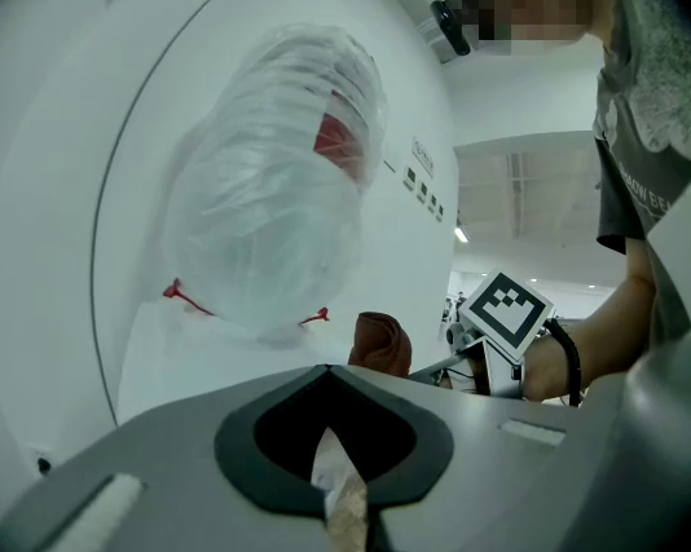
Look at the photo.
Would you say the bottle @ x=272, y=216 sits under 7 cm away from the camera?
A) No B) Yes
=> A) No
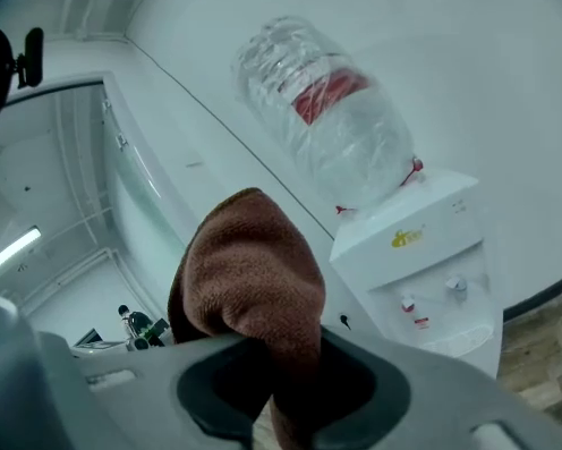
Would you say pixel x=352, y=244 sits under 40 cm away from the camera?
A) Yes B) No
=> A) Yes
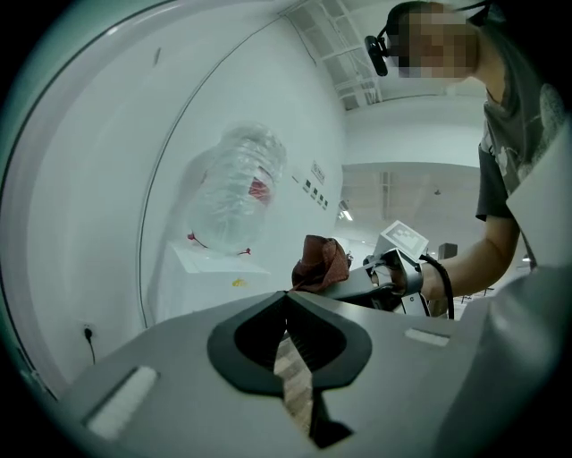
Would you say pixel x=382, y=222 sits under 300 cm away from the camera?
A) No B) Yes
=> A) No
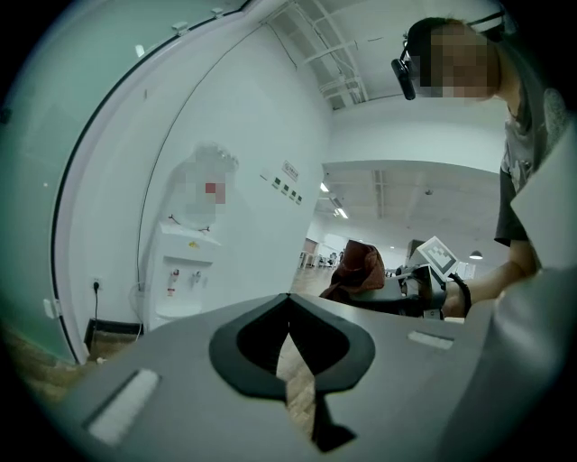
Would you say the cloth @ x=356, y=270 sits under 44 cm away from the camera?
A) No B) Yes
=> B) Yes
